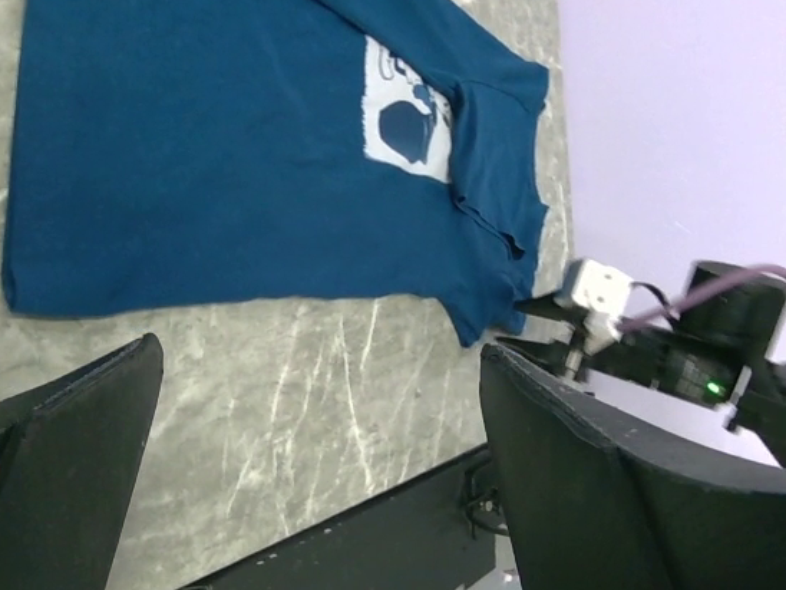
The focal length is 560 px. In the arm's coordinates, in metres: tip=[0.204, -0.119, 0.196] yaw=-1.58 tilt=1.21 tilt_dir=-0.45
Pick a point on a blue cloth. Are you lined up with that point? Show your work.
Blue cloth: pixel (254, 116)
Spot straight below the gripper: (40, 351)
Gap right in the picture ≈ 0.119 m
Gap up in the picture ≈ 0.157 m
Picture right, in the arm's axes = (cos(yaw), sin(yaw)) = (cos(-1.58), sin(-1.58)) = (-0.009, -1.000)
Picture up, in the arm's axes = (-sin(yaw), cos(yaw)) = (1.000, -0.009)
Move = gap right × picture right + gap up × picture up = 0.119 × (-0.009, -1.000) + 0.157 × (1.000, -0.009) = (0.156, -0.120) m
Target = tip + move = (0.204, -0.119) + (0.156, -0.120) = (0.360, -0.239) m
Distance to move = √(0.156² + (-0.120)²) = 0.197 m
Lined up (within 0.02 m)? 0.197 ≥ 0.02, so no
